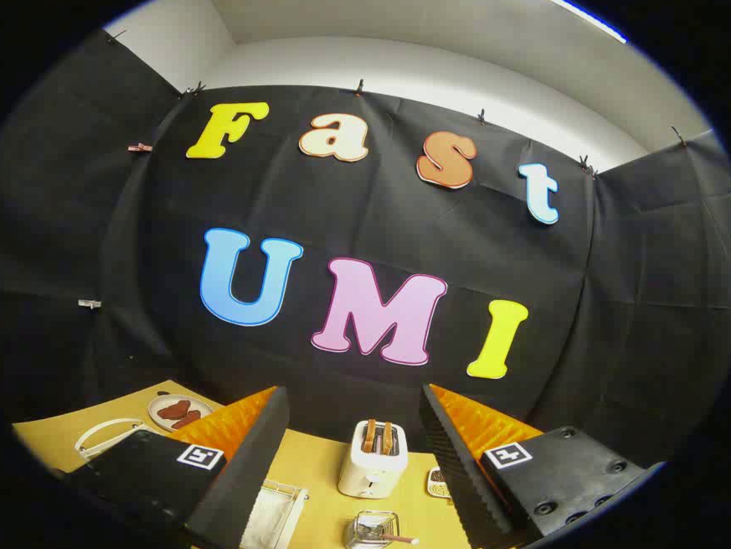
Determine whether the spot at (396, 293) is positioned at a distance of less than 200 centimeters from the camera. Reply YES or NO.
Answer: YES
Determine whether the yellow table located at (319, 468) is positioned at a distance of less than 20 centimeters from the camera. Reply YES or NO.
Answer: NO
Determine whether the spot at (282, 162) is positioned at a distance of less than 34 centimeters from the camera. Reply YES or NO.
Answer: NO
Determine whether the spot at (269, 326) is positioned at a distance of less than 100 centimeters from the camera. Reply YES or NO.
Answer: YES
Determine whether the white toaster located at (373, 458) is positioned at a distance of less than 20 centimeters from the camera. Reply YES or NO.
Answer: NO
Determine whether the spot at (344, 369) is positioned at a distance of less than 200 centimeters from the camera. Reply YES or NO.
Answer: YES
